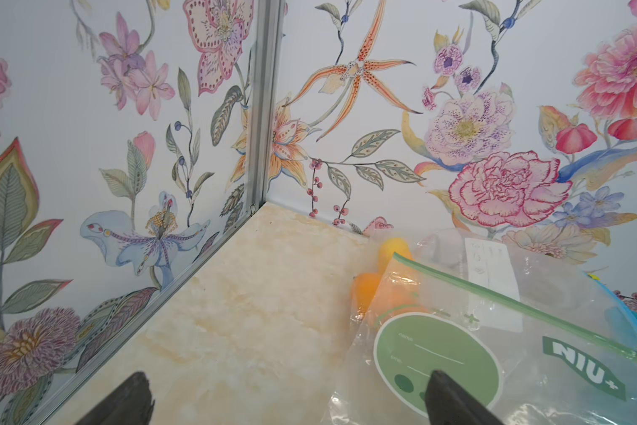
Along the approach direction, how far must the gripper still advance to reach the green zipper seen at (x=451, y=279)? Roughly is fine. 22 centimetres
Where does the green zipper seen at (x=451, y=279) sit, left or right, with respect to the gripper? Right
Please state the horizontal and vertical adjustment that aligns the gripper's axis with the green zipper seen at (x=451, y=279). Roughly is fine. Right 20 centimetres and down 12 centimetres
